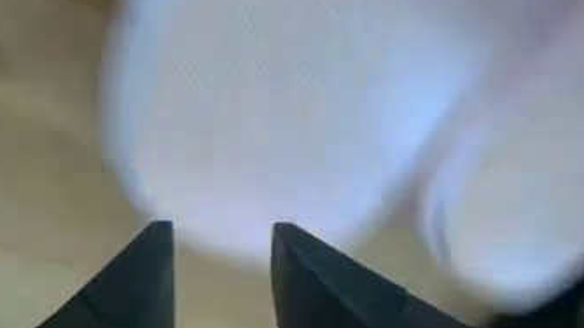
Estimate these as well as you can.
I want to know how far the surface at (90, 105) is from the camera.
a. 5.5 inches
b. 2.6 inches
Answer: a
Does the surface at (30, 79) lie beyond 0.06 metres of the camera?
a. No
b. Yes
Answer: b
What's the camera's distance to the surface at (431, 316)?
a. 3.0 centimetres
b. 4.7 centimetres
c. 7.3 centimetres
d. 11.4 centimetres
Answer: c
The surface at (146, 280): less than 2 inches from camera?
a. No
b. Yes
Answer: a
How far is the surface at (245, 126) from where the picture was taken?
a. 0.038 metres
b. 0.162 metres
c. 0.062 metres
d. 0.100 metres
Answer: b
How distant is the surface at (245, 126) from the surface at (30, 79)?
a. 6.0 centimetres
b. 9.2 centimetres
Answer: a
